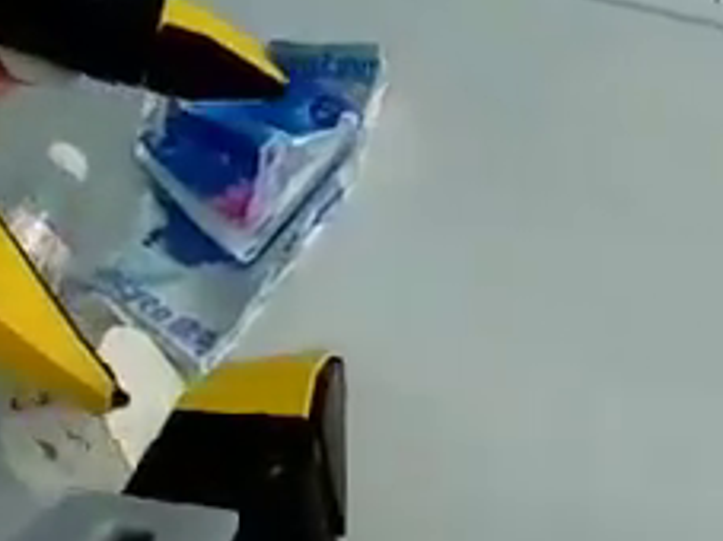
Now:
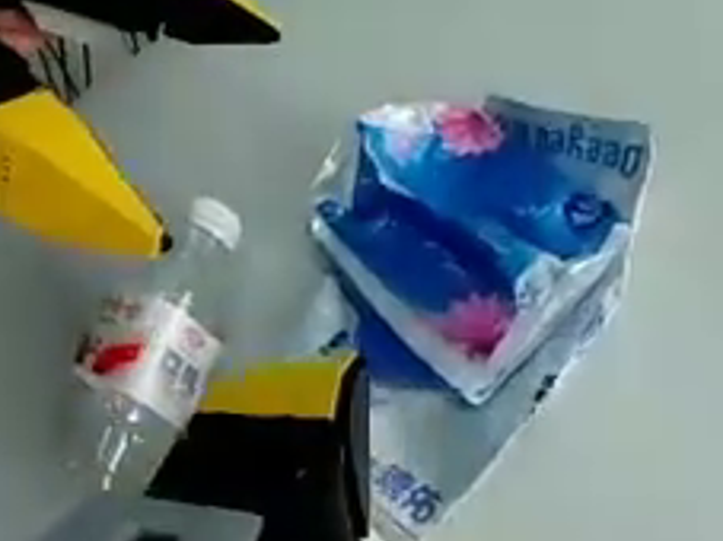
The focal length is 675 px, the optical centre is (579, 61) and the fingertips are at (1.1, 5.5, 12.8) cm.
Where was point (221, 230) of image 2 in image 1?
[71, 165]
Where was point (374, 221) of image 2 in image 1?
[178, 137]
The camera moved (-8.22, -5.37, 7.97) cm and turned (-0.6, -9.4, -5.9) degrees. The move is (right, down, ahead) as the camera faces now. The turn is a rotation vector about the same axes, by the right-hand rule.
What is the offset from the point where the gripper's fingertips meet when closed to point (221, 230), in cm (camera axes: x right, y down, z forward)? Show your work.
Match in image 1: (71, 165)
Lens distortion: too large to triangulate
Depth ≈ 29.4 cm
Right of the camera ≈ -17.8 cm
Down from the camera ≈ 8.4 cm
Offset = (right, down, depth) - fingertips = (-17.8, 8.4, 29.4) - (1.1, 5.5, 12.8) = (-18.9, 2.9, 16.6) cm
Would closing now pinch that exact spot? no
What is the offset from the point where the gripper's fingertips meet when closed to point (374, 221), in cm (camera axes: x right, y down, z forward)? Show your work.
Match in image 1: (178, 137)
Lens distortion: noticeable, but triangulation still works here
With the camera's turn undone = (178, 137) rotated by (0.6, 9.4, 5.9) degrees = (311, 91)
Shift in y = 91 - 221 = -130 px
Pixels from centre = 91 - 61 = 30 px
Depth = (focal length × move down - pixels from centre × move ahead) / shift = (675 × (-5.37) - 30 × 7.97) / (-130) = (-3624.75 - 239.1) / (-130) = -3863.85 / (-130) = 29.7 cm
Right of the camera ≈ -9.5 cm
Down from the camera ≈ 7.4 cm
Offset = (right, down, depth) - fingertips = (-9.5, 7.4, 29.7) - (1.1, 5.5, 12.8) = (-10.6, 1.9, 16.9) cm
Would closing now pinch that exact spot? no
